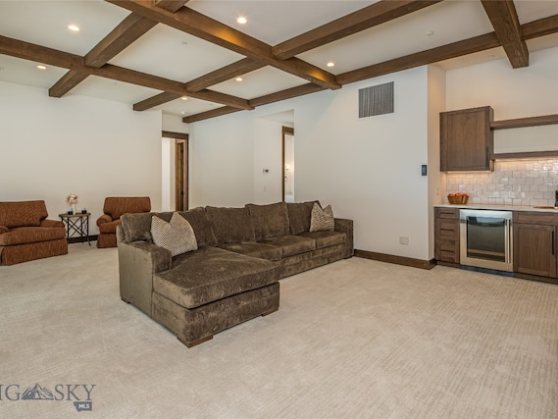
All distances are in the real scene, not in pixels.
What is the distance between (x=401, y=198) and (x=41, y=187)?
21.8ft

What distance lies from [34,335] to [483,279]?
4785 millimetres

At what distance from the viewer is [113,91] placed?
660 centimetres

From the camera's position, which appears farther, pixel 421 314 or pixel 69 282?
pixel 69 282

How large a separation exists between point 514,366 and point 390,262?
289 centimetres

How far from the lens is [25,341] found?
8.45 ft

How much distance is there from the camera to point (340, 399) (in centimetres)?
184

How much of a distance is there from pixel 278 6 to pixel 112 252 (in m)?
4.84

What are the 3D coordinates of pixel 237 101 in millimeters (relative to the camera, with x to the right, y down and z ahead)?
(-853, -2256, 6882)

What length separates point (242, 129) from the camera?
7.64m

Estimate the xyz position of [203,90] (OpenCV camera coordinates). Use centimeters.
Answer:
(-143, -225, 627)

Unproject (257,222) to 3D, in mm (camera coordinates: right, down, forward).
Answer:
(-296, 178, 4595)

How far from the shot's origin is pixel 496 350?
7.63 feet

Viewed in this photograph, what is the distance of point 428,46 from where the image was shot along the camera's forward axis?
13.6 ft

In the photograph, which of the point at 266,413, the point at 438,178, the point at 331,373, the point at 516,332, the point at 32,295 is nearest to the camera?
the point at 266,413

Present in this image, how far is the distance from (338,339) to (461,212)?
302 cm

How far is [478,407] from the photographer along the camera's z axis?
174 cm

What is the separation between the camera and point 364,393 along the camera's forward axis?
1884 millimetres

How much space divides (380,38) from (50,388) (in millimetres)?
4517

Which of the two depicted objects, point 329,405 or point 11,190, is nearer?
point 329,405

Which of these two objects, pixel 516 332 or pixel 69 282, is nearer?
pixel 516 332

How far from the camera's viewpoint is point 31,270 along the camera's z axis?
4.68 m

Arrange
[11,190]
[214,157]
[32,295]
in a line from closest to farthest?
[32,295]
[11,190]
[214,157]
